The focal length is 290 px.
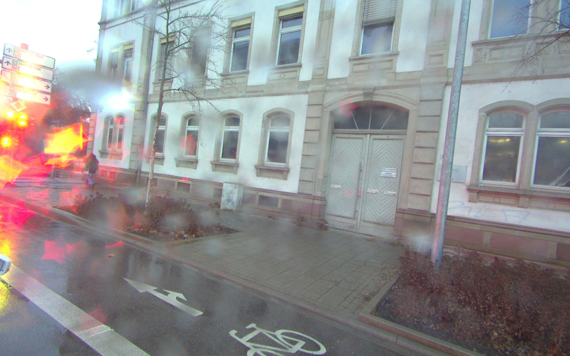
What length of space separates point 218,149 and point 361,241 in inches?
279

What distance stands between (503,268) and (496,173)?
2287mm

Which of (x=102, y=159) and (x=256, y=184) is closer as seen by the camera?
(x=256, y=184)

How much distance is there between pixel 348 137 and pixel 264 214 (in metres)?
4.03

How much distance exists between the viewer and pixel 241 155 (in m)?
11.7

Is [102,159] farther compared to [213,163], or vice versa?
[102,159]

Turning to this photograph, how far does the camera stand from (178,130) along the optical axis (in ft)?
45.5

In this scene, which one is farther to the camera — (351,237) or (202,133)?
(202,133)

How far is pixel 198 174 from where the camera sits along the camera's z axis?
1298 centimetres

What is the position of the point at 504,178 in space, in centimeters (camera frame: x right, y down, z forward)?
(555, -20, 746)

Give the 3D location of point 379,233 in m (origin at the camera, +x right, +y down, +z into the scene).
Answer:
(2.91, 1.44, 9.17)

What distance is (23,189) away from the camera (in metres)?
11.7

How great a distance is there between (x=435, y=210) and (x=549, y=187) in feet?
8.19

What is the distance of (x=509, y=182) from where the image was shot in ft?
24.2

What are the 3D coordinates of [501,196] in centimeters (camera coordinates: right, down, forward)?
(536, 25, 730)

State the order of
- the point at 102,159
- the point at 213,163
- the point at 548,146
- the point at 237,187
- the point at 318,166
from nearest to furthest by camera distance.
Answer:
the point at 548,146
the point at 318,166
the point at 237,187
the point at 213,163
the point at 102,159

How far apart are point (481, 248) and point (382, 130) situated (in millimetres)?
4200

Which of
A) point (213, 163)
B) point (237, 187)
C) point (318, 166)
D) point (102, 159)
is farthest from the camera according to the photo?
point (102, 159)

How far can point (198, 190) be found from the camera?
42.2 feet

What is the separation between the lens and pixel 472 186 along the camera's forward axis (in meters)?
7.52

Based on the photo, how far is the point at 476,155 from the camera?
24.8ft

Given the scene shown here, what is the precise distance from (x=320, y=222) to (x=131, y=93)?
1276 centimetres

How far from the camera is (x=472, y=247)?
7495mm
